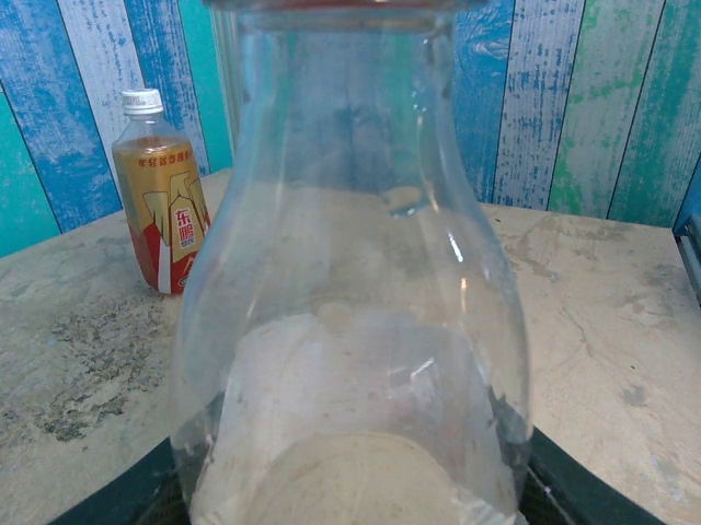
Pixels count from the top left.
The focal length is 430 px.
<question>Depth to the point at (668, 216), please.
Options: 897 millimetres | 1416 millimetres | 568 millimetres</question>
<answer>568 millimetres</answer>
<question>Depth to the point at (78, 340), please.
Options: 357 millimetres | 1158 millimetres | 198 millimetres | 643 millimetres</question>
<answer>357 millimetres</answer>
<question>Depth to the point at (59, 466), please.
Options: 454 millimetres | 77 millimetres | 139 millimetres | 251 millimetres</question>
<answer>251 millimetres</answer>
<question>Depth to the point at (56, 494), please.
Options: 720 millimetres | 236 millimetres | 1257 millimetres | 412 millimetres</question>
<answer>236 millimetres</answer>
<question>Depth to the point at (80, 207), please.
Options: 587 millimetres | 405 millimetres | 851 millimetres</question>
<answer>587 millimetres</answer>
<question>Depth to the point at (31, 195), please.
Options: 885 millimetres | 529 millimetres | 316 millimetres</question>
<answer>529 millimetres</answer>
